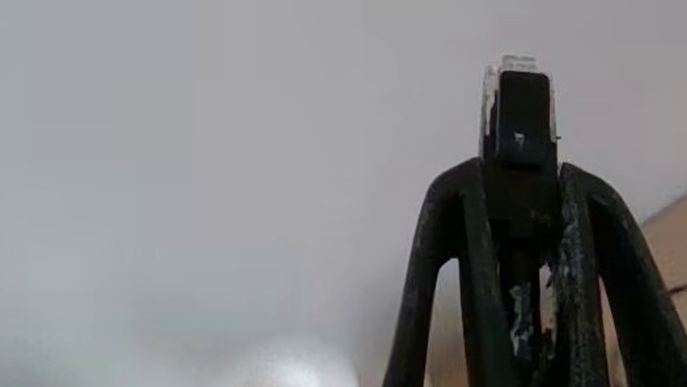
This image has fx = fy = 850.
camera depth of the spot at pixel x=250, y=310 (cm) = 46.4
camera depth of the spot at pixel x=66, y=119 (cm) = 39.1
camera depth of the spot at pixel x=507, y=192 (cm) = 11.1
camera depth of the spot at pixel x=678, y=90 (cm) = 60.4
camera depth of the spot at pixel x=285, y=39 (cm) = 43.4
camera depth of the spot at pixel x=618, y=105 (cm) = 57.3
